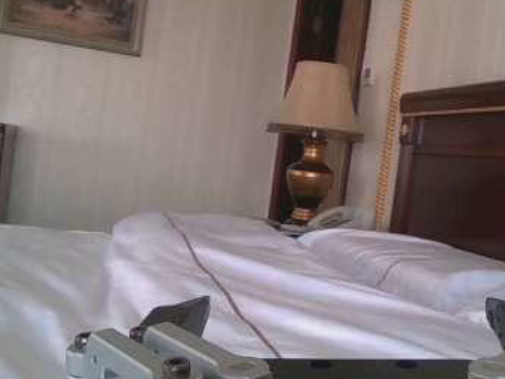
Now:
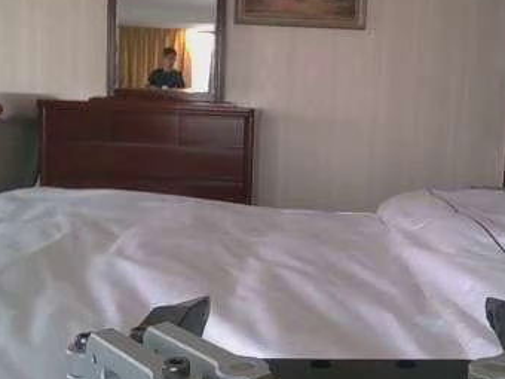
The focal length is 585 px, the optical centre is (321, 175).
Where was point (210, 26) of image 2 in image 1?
out of view
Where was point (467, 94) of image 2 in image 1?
[238, 130]
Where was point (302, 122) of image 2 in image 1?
[64, 144]
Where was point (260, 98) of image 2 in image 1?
[17, 114]
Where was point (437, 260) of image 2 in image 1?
[132, 269]
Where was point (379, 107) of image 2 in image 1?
[149, 135]
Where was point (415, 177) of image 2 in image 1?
[182, 208]
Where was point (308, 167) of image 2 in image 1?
[68, 191]
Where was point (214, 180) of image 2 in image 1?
out of view
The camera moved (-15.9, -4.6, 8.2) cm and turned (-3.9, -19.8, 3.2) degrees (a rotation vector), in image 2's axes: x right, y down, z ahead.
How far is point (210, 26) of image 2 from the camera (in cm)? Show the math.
Same point in image 1: out of view, so can't triangulate
Estimated depth ≈ 348.3 cm
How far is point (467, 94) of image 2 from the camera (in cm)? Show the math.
Same point in image 1: (238, 130)
Lens distortion: small
Without the rotation = (238, 130) rotated by (3.9, 19.8, -3.2) degrees = (439, 88)
Disparity in x = 439 - 467 = -28 px
Pixels from centre = 439 - 321 = 118 px
Depth = (focal length * move right - pixels from centre * move ahead) / disparity = (585 * (-15.9) - 118 * 8.2) / (-28) = (-9301.5 - 967.6) / (-28) = -10269.1 / (-28) = 366.8 cm
